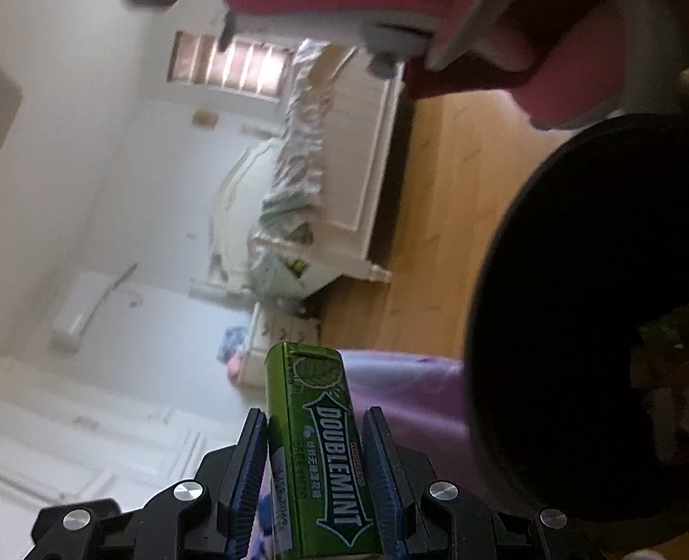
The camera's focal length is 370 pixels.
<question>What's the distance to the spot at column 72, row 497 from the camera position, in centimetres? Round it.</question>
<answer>85 centimetres</answer>
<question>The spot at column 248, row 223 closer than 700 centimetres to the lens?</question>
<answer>yes</answer>
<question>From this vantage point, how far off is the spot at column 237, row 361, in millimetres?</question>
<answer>3058 millimetres</answer>
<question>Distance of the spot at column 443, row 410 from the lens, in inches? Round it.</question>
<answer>17 inches</answer>
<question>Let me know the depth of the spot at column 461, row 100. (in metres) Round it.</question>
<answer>1.57 metres</answer>
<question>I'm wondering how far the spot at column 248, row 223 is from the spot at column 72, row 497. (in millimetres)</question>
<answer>3181 millimetres</answer>
